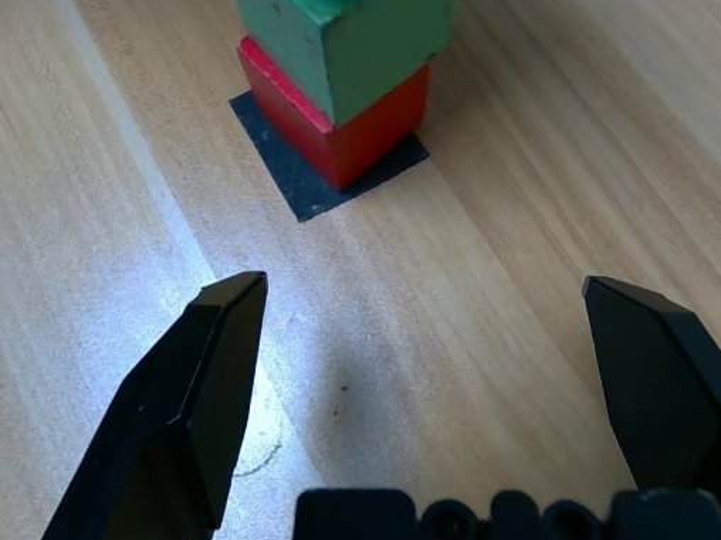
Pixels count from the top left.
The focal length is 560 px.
**Check which of pixel (145, 148) and pixel (650, 379) is farther from the camera. Reply in plain English.**
Out of pixel (145, 148) and pixel (650, 379), the one further from the camera is pixel (145, 148).

**Quick check: how far is pixel (267, 322) from the small plain matte green cube near (359, 33), in centimetres? Round it. Reply in plain English.**
The distance of pixel (267, 322) from the small plain matte green cube near (359, 33) is about 9 cm.

**Straight-line distance, pixel (430, 257) to pixel (155, 235), in centimetres? Round it. Reply in plain English.**
The distance from pixel (430, 257) to pixel (155, 235) is 9 cm.

**camera to pixel (308, 54) distance pls
Report lengths in centimetres. Round it. Reply in plain English.**
The estimated depth of pixel (308, 54) from the camera is 13 cm.

**Estimate the real-world distance between pixel (308, 54) and pixel (175, 116). Report lengths in centimetres. Round it. Reply in plain English.**
As the crow flies, pixel (308, 54) to pixel (175, 116) is 9 cm.

**Please report how much more distance separates the camera from pixel (430, 257) than from the small plain matte green cube near (359, 33). Report lengths in centimetres. Round it. Reply in plain English.**
Measured from the camera, pixel (430, 257) sits behind the small plain matte green cube near (359, 33) by 6 cm.

**Quick check: how far is pixel (145, 148) from pixel (650, 379), in centimetres? Round it. Reply in plain English.**
The straight-line distance between pixel (145, 148) and pixel (650, 379) is 17 cm.

